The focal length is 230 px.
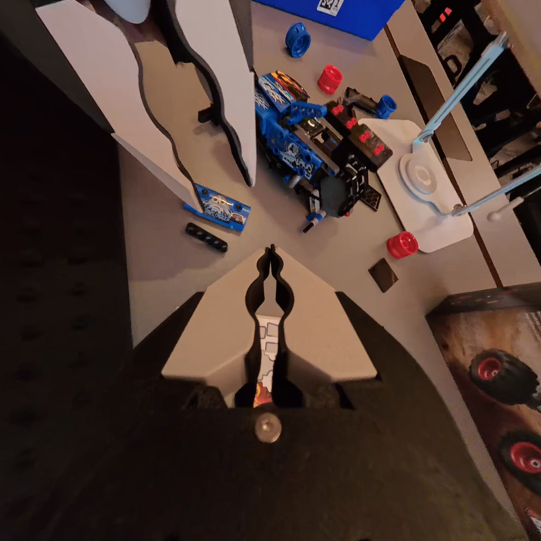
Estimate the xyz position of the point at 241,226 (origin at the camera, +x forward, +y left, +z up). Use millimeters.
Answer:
(214, 28, 41)

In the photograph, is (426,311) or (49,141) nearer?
(49,141)

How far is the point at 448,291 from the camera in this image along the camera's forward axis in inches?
12.26

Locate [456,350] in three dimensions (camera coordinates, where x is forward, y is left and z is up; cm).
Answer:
(25.9, -21.2, -9.2)

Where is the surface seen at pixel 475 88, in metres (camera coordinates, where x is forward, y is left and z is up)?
(1.794, -1.620, 1.440)

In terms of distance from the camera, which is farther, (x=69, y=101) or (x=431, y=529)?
(x=69, y=101)

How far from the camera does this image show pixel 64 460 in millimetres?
122

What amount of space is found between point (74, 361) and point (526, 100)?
2.26 meters

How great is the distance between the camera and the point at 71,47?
9.1 centimetres

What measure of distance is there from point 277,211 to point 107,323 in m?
0.18

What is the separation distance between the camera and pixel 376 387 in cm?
6.1

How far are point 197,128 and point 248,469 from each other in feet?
0.92

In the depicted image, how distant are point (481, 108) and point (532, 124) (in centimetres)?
64.0

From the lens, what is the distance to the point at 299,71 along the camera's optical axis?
1.083 feet

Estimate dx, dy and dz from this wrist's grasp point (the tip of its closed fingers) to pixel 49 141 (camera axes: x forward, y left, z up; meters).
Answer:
(0.012, 0.160, 0.078)

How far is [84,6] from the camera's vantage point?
0.09 m

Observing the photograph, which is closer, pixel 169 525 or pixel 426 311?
pixel 169 525

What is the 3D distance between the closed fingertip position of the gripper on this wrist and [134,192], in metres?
0.14

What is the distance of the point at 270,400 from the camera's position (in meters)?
0.18

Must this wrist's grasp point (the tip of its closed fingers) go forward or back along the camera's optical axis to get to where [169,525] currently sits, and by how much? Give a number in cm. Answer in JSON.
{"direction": "back", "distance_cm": 11.5}

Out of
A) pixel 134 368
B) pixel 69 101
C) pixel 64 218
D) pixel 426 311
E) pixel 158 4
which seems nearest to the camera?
pixel 134 368

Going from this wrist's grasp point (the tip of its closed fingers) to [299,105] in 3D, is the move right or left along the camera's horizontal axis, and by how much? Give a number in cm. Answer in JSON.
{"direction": "right", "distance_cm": 2.4}

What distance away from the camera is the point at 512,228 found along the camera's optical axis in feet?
1.43

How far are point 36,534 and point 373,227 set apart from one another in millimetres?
324

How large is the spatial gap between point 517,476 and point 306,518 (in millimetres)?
363

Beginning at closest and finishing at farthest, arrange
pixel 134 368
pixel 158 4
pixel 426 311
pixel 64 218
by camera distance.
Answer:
1. pixel 134 368
2. pixel 158 4
3. pixel 64 218
4. pixel 426 311

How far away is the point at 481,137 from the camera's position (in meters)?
1.65
